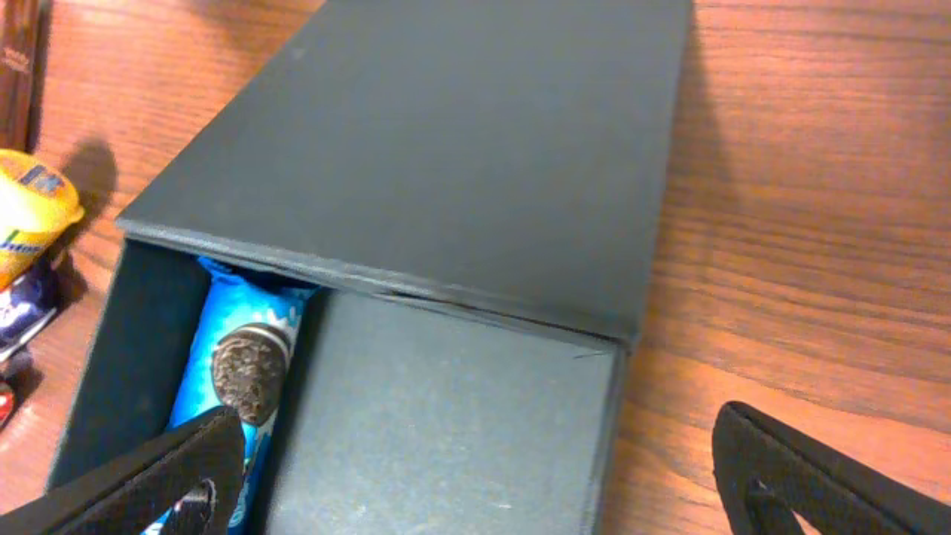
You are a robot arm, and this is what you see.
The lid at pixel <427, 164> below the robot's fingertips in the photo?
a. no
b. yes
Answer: a
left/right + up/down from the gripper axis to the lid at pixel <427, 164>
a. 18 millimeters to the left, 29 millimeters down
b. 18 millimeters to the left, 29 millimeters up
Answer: b
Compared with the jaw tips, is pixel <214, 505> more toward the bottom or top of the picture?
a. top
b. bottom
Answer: b
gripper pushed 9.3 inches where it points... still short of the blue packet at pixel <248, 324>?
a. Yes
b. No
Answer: b
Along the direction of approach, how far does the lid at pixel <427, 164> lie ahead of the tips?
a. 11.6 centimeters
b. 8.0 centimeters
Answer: a
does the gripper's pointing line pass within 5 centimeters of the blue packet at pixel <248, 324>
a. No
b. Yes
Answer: a
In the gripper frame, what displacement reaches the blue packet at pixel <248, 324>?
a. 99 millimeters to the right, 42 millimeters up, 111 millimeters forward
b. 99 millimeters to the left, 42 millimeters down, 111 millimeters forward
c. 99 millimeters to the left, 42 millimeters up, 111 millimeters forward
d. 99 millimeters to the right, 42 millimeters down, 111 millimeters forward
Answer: b
